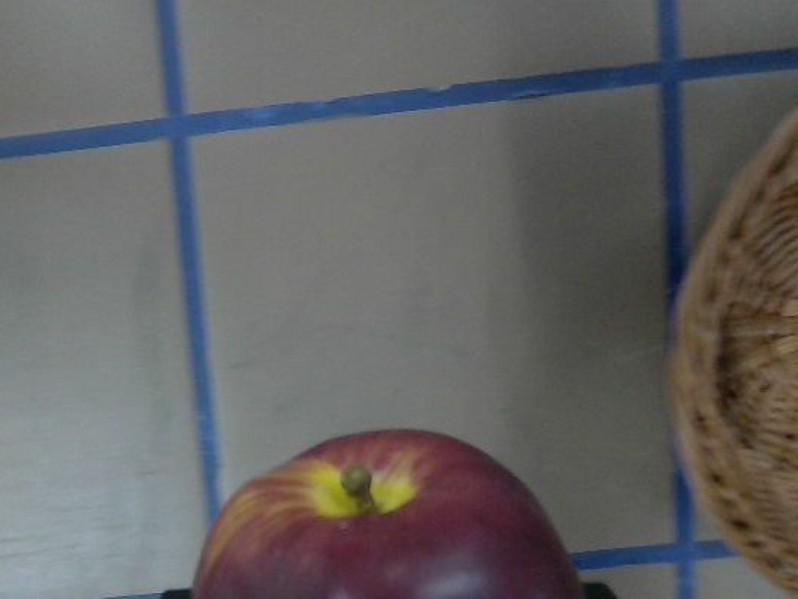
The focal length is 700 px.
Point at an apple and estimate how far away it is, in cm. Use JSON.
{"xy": [381, 577], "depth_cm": 12.0}
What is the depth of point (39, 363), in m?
0.35
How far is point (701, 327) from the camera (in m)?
0.27
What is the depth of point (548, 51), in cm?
32.8
